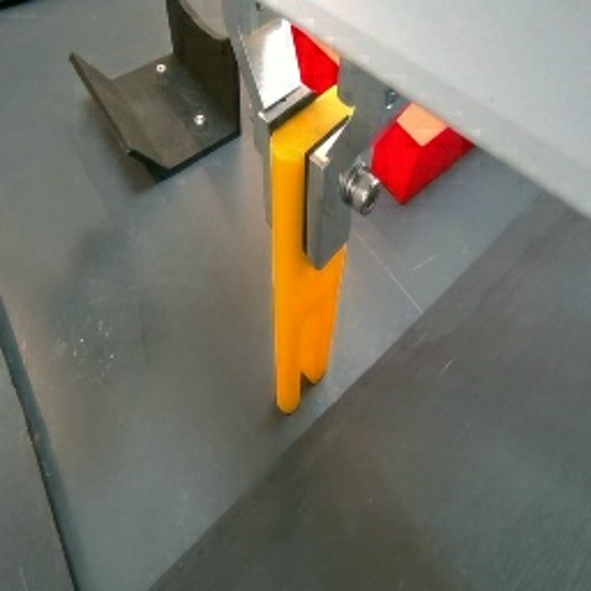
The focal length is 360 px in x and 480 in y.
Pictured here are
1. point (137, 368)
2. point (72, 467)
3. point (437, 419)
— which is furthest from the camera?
point (137, 368)

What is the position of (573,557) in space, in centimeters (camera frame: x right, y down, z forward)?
(8.4, 5.8, 10.6)

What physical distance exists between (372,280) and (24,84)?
37.0cm

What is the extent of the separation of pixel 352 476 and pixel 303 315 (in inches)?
2.49

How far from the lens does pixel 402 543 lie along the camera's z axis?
5.31 inches

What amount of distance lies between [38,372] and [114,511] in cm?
9.0

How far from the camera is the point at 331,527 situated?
157mm

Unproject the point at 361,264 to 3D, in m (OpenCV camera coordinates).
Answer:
(0.058, -0.019, 0.288)

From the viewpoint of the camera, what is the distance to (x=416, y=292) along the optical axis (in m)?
0.28

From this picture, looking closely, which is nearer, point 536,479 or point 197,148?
point 536,479

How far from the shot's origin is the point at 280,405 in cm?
22.8

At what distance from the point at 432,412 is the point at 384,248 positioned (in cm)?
13.7

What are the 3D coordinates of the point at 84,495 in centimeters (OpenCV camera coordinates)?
(-11.9, 8.7, 20.7)

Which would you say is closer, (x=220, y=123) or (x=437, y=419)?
(x=437, y=419)

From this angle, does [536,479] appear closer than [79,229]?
Yes

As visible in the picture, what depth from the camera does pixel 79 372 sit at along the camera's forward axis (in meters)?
0.24

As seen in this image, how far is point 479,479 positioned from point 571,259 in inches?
5.82

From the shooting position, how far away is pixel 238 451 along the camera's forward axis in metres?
0.22

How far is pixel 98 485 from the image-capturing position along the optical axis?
0.21 meters

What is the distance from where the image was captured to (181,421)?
0.748 feet

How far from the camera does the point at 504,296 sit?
0.23 meters

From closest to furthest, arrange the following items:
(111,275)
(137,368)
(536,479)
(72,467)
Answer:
(536,479) < (72,467) < (137,368) < (111,275)

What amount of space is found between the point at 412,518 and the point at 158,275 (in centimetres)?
21.2
